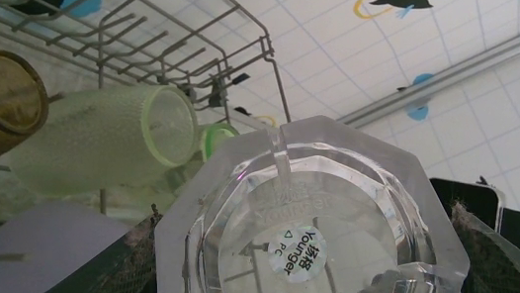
Operator: Any idea how wide the paper sticker is? Use a full sentence.
Robot: The paper sticker is roughly 0.014 meters across.
Operator: How far would I have to move to get from the paper sticker at [303, 255] to the pale green cup at [98, 140] in a straight line? Use a full sentence.
Robot: The distance of the paper sticker from the pale green cup is about 0.205 meters.
Operator: farther from camera: the paper sticker or the pale green cup? Use a full sentence.
Robot: Of the paper sticker and the pale green cup, the camera is farther from the pale green cup.
